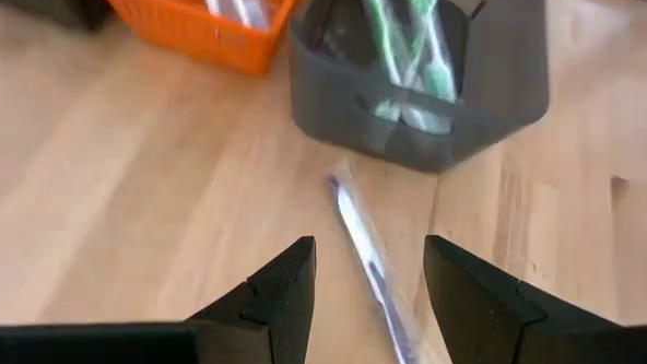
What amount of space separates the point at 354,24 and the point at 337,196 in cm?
14.5

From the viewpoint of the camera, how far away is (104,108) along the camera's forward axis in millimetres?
221

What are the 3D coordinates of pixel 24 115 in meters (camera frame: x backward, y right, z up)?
(-0.212, -0.175, 0.039)

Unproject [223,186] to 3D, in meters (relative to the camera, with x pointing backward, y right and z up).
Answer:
(-0.216, -0.060, -0.003)

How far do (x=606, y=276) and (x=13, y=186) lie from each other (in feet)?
1.215

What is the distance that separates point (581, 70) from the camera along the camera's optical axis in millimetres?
311

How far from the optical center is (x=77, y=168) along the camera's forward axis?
205mm

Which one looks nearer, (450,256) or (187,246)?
(450,256)

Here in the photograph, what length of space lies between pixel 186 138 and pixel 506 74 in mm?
208

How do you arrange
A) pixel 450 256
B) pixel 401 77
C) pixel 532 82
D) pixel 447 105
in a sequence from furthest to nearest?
1. pixel 401 77
2. pixel 532 82
3. pixel 447 105
4. pixel 450 256

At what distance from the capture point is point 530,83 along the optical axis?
0.191m

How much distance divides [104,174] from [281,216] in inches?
4.11

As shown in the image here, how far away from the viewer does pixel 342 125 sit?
0.691ft

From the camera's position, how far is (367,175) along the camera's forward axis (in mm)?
234

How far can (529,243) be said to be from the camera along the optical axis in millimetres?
235

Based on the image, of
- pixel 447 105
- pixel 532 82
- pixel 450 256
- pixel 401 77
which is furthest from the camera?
pixel 401 77

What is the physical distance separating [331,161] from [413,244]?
0.075m

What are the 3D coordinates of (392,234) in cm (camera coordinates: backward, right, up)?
(-22.1, 4.4, -3.3)

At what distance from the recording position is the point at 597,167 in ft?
0.890

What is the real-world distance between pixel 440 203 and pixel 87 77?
0.242 m

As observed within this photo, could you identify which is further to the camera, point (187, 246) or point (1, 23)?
point (1, 23)

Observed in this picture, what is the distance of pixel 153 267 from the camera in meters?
0.192

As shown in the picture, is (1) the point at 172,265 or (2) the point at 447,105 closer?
(2) the point at 447,105
